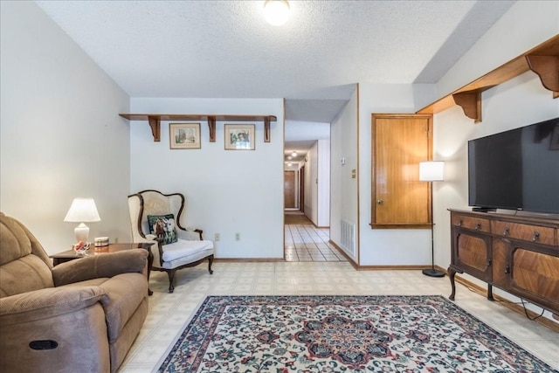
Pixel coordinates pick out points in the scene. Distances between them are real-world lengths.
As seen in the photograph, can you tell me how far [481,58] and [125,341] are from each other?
388cm

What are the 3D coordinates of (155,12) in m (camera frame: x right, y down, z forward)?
(-1.10, -1.54, 2.34)

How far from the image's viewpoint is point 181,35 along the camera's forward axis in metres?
2.60

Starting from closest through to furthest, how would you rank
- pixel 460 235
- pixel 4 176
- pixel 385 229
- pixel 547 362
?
pixel 547 362, pixel 4 176, pixel 460 235, pixel 385 229

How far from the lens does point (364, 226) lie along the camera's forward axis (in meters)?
3.50

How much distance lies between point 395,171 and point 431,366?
234cm

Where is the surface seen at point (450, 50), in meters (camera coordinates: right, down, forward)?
(1.85, -1.48, 2.86)

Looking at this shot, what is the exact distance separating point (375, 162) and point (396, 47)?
52.5 inches

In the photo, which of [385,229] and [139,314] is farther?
[385,229]

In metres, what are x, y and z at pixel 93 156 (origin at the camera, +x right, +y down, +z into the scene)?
(-2.10, -0.33, 2.97)

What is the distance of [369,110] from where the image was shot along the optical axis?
3.50m

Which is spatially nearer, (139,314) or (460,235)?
(139,314)

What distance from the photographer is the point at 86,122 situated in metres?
2.85

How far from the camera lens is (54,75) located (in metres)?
2.38

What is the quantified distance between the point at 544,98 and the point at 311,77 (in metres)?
2.20

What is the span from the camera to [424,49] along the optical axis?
2844 mm

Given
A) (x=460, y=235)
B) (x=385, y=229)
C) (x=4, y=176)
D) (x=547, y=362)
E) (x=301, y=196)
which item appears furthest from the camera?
(x=301, y=196)

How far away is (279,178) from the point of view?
3.89m

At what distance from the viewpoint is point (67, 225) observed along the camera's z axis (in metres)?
2.57

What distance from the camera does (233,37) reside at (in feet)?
8.61

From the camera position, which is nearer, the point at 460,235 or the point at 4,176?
the point at 4,176

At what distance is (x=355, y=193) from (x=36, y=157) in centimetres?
343

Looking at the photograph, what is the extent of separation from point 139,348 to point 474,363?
2121mm
